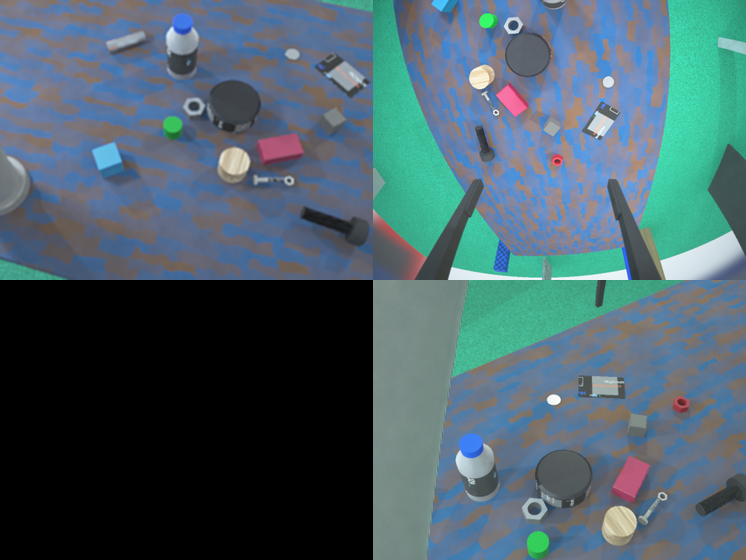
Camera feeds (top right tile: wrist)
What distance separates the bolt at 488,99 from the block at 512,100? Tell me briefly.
About 6.0 cm apart.
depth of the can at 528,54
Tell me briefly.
29.9 cm, roughly.
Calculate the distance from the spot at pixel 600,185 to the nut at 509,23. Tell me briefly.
About 48.0 cm, straight-line.
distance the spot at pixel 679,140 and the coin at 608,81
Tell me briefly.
approx 146.9 cm
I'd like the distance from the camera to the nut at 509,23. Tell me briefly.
The depth is 28.6 cm.
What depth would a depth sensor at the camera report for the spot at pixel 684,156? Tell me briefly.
Around 153.1 cm.
